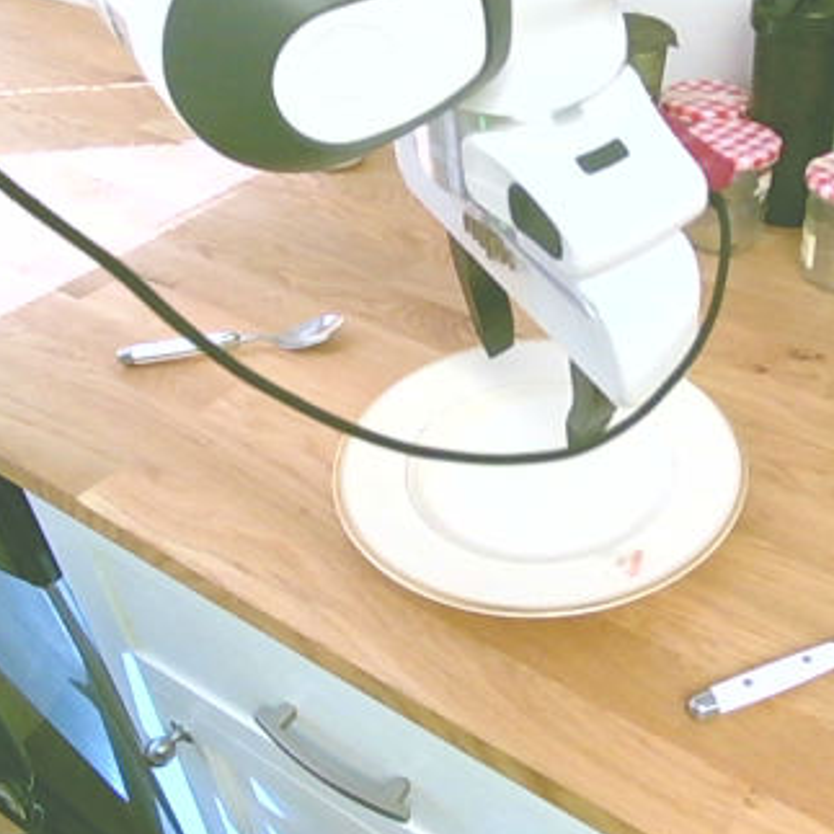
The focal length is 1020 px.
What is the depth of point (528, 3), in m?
0.323
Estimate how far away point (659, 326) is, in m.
0.402
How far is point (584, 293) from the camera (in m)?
0.389
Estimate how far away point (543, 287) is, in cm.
44.3
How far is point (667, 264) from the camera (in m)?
0.393
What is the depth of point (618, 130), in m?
0.385
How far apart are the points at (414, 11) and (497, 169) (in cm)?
9.4
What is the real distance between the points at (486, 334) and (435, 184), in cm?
9.7
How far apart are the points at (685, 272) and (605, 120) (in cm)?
6.6
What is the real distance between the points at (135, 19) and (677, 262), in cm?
20.3
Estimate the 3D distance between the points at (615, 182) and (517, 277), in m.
0.100
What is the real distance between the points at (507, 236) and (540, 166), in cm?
8.1
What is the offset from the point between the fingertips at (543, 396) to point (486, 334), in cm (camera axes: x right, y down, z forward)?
-3.2, -3.5, 0.0
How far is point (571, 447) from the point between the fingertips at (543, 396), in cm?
4.8
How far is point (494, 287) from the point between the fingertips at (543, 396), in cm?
6.7
